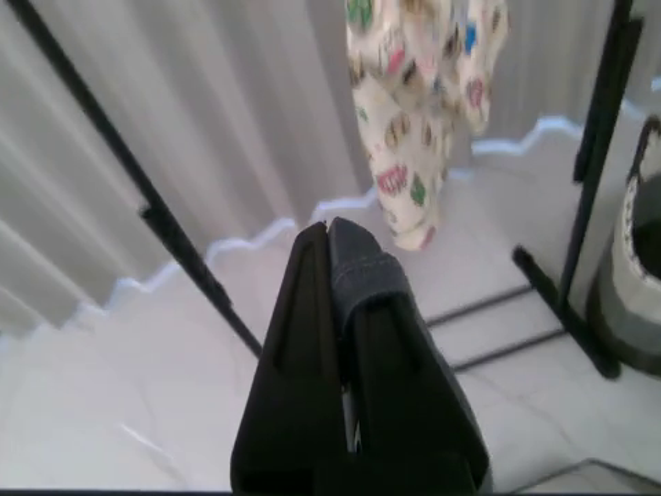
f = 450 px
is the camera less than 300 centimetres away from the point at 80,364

Yep.

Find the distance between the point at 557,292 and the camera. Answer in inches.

Approx. 46 inches.

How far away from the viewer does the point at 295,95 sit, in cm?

Approx. 127 centimetres.

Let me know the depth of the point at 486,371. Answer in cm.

Approx. 111 centimetres.

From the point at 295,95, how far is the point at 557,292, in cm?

Approx. 87 centimetres.

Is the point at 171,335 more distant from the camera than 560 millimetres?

Yep.

